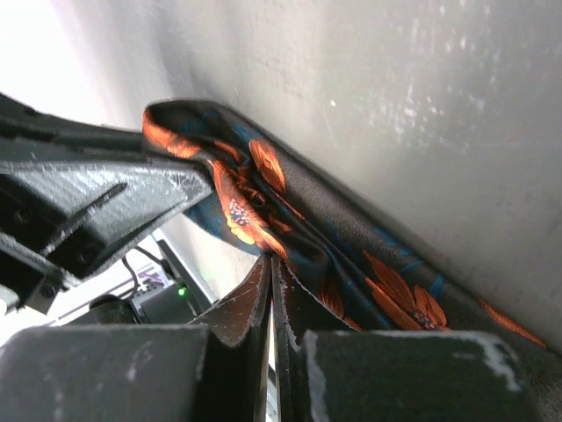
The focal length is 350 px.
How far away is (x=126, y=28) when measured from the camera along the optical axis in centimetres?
19.9

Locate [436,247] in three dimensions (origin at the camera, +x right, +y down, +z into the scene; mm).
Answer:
(38, 8, 84)

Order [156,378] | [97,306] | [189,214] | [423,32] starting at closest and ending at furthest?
1. [156,378]
2. [423,32]
3. [189,214]
4. [97,306]

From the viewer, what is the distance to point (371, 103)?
0.080 metres

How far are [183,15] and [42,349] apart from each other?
0.452 ft

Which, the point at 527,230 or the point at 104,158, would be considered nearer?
the point at 527,230

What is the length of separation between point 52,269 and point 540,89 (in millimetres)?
178

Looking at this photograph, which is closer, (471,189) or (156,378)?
(156,378)

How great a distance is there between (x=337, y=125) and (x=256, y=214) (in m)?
0.047

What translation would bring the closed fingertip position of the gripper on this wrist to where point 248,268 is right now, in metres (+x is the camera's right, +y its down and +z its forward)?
(-0.017, 0.015, 0.073)

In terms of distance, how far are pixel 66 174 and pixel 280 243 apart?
0.291 ft

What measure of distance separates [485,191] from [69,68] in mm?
564

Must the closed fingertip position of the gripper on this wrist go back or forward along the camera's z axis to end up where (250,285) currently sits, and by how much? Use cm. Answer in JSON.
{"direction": "back", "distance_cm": 4.4}

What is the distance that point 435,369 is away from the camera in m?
0.031

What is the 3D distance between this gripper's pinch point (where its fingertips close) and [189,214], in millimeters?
47

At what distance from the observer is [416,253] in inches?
3.54

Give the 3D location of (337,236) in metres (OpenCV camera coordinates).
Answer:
(0.018, 0.007, 0.110)

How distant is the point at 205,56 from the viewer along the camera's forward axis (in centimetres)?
13.6

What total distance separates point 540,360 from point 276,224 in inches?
3.25

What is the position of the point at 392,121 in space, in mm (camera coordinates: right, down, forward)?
(25, -21, 78)

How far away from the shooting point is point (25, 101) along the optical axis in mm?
486

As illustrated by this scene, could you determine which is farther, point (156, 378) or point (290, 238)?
point (290, 238)

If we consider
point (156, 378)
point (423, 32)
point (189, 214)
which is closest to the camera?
point (156, 378)

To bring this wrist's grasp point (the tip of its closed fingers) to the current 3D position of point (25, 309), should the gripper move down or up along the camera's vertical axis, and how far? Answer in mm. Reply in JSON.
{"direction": "down", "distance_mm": 21}

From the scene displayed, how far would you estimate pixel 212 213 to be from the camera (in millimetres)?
152

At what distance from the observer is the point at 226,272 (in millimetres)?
278

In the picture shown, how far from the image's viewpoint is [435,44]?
62 mm
